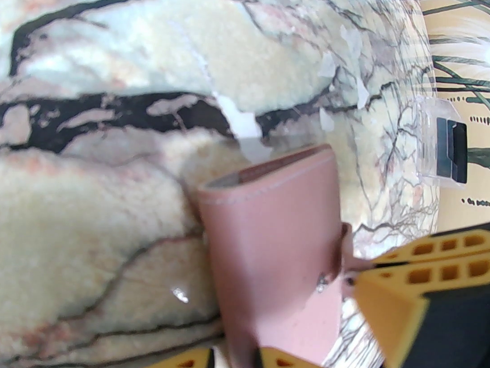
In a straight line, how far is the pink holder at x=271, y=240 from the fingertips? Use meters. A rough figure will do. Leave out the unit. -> 0.04
